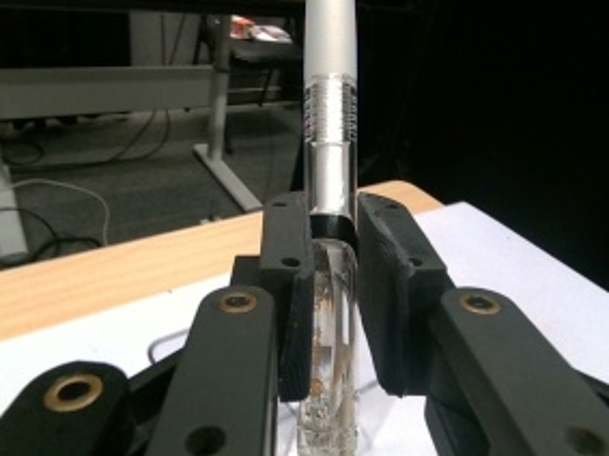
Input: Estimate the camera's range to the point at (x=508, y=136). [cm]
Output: The camera is 98.1 cm from the point at (x=508, y=136).
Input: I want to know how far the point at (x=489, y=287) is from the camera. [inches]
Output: 18.0 in or so.
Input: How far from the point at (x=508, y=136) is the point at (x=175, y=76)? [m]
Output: That's roughly 1.103 m.
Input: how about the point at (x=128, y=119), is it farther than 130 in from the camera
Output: no
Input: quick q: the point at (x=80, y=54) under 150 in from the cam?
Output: yes
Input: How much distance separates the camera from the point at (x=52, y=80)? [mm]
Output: Maybe 1379 mm.
